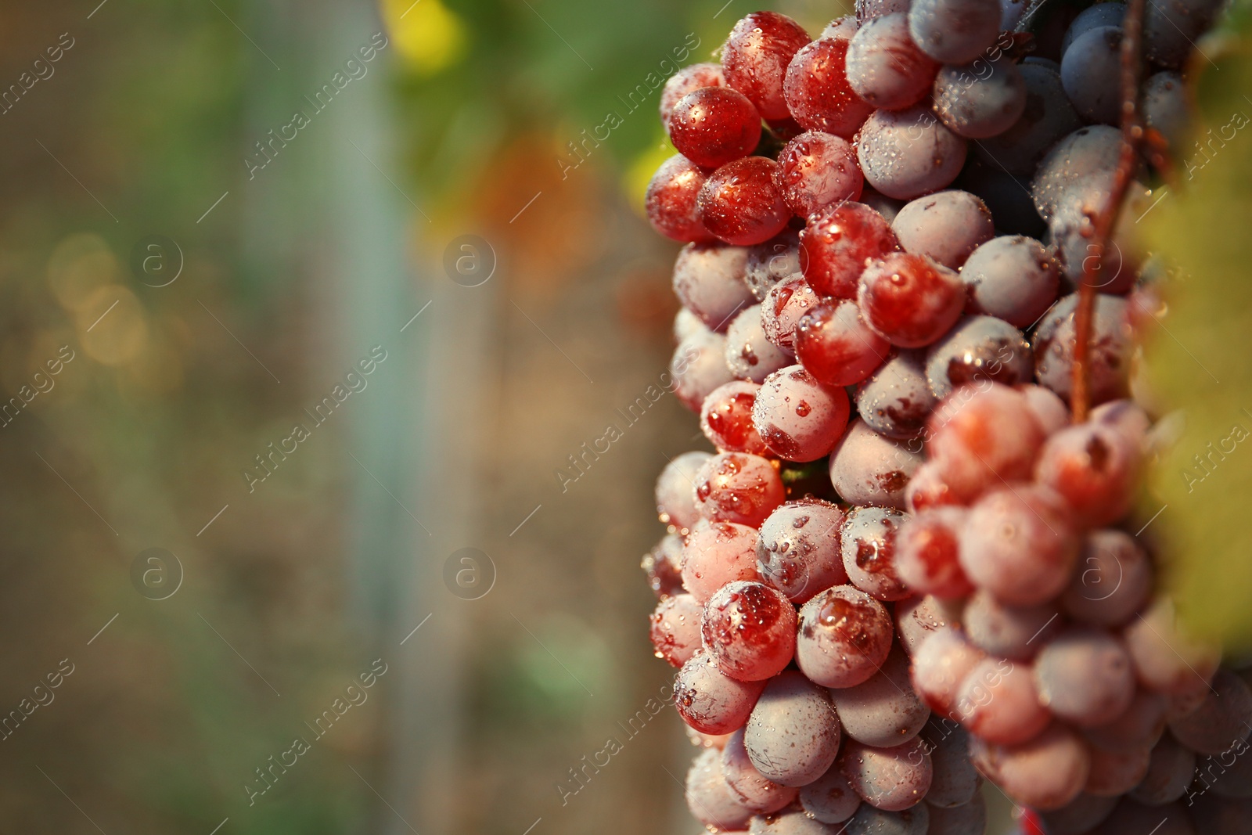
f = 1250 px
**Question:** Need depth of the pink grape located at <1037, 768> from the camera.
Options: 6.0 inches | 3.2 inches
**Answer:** 6.0 inches

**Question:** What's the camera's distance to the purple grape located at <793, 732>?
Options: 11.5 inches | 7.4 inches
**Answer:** 7.4 inches

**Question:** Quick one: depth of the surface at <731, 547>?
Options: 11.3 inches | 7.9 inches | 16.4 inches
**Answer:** 7.9 inches

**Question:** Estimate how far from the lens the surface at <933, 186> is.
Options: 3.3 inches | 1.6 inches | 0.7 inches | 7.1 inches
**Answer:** 7.1 inches

